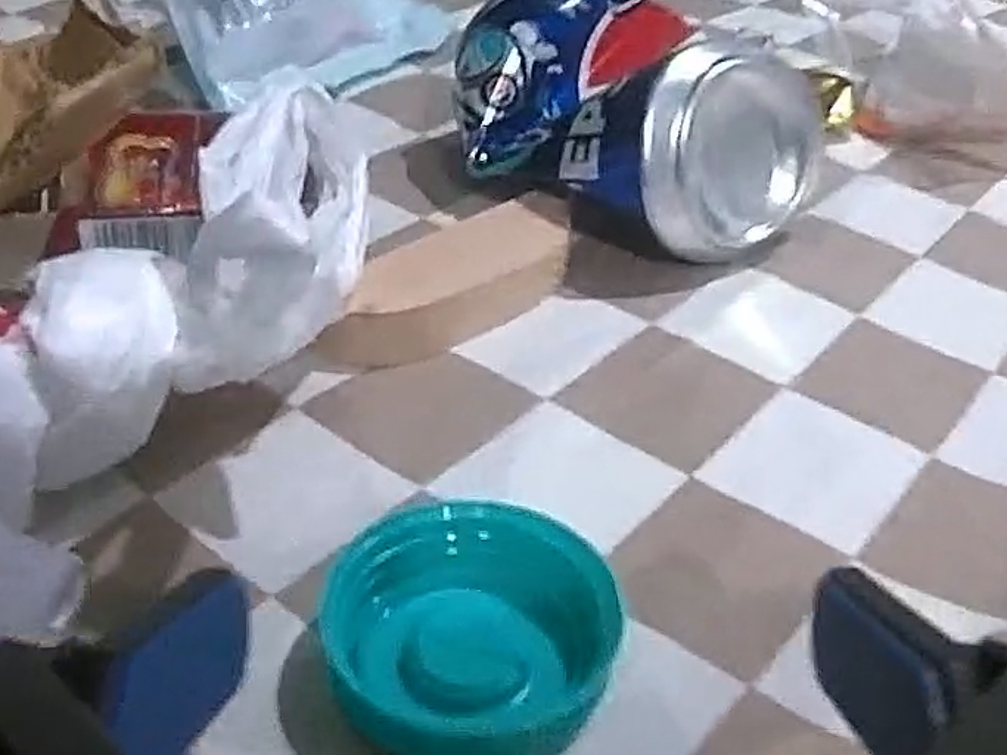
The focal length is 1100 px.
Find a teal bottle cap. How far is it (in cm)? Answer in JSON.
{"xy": [466, 656], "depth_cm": 17.2}
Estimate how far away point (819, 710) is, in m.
0.176
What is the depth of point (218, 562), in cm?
19.7
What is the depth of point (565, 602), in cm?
18.0
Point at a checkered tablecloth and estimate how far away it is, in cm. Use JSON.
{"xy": [960, 325], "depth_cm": 27.5}
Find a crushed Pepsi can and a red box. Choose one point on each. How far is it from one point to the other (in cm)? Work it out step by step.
Crushed Pepsi can: at (621, 133), depth ≈ 27.1 cm
Red box: at (142, 177), depth ≈ 26.6 cm
Offset in the image plane ≈ 12.2 cm
Depth offset = 27.1 - 26.6 = 0.5 cm
Distance = sqrt(offset in the image plane^2 + depth offset^2) = sqrt(12.2^2 + 0.5^2) = 12.2 cm
